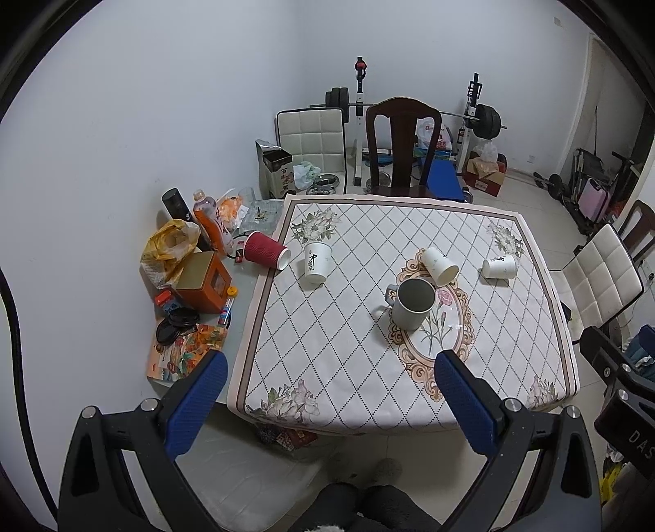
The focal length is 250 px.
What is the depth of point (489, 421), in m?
0.060
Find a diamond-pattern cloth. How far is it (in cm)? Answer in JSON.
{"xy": [321, 362], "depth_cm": 51.4}
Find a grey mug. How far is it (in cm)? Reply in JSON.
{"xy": [414, 300], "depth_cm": 50.9}
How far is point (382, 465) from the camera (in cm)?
84.7
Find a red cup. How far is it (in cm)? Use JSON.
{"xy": [262, 250], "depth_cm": 62.6}
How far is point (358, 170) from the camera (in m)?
2.137
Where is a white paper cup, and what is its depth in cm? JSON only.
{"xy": [442, 268], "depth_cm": 55.6}
